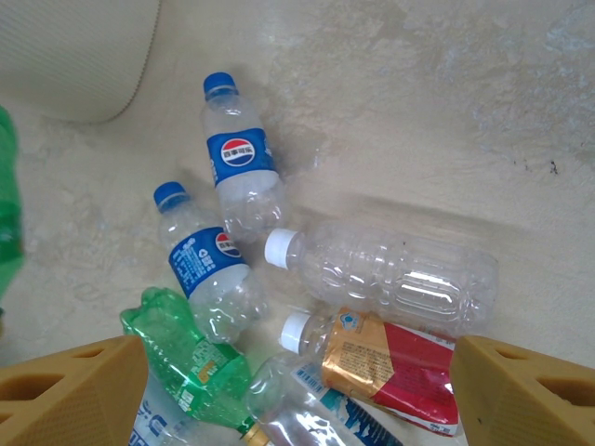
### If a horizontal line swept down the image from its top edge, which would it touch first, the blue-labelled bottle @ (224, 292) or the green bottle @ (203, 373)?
the blue-labelled bottle

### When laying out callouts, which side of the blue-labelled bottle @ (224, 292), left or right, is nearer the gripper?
right

